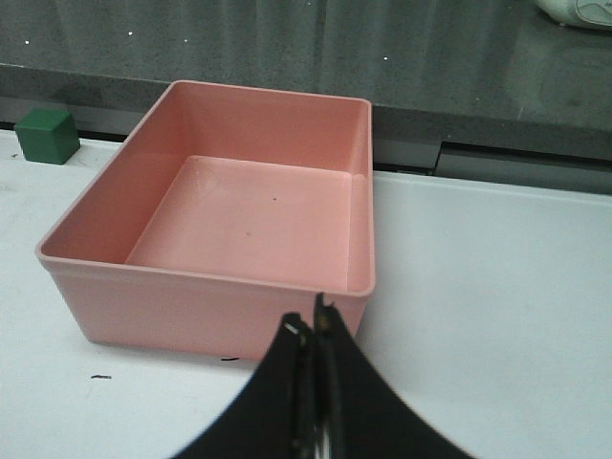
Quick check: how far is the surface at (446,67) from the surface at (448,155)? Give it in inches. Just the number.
6.3

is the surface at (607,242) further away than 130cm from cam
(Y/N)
N.

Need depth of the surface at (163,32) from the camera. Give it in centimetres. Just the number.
72.6

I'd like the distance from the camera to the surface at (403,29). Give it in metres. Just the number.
0.831

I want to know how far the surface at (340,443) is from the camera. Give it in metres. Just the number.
0.064

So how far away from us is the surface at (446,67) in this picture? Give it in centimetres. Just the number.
69.8

